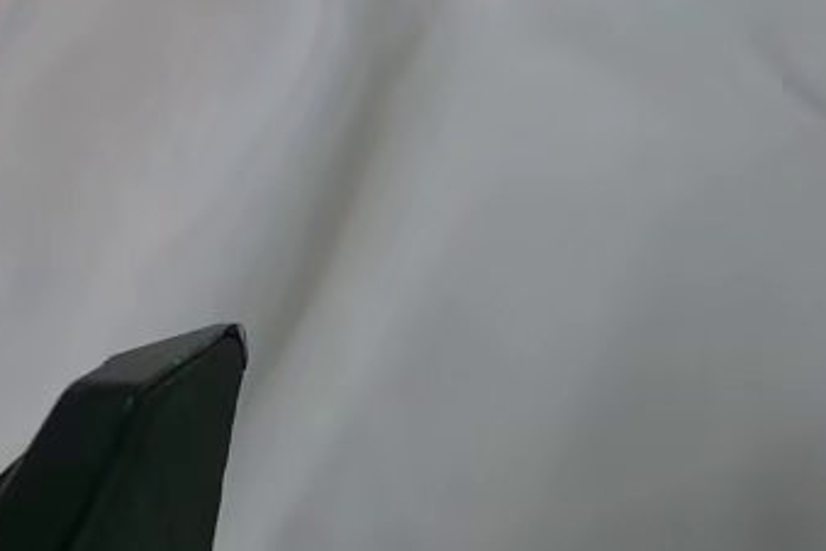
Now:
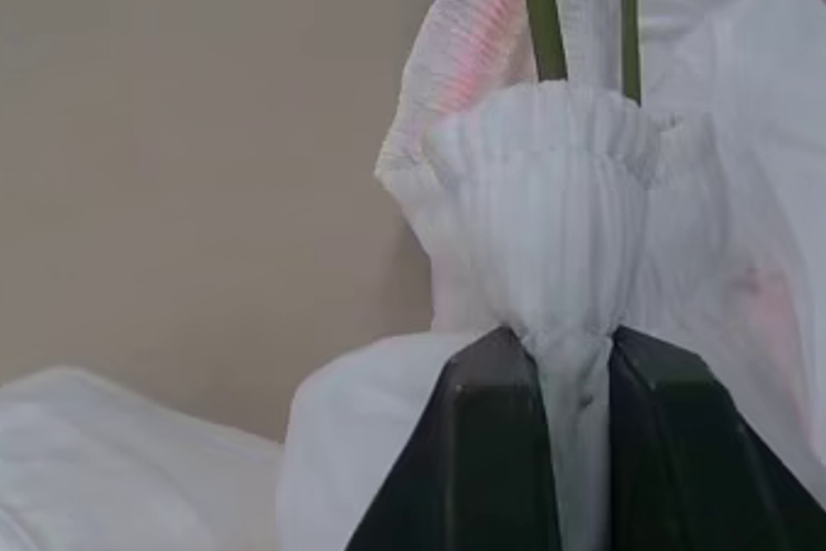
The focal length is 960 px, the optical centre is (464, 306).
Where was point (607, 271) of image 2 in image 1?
moved
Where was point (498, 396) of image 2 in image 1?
on the gripper
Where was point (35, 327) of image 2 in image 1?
out of view
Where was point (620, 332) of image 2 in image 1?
on the gripper
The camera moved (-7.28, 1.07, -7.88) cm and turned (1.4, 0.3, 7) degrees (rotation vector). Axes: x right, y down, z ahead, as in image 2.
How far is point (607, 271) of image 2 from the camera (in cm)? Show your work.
Match in image 1: it moved, so can't triangulate
Estimated depth: about 9.1 cm
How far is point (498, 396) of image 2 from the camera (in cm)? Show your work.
Match in image 1: it moves with the camera, so can't triangulate
Estimated depth: about 7.6 cm
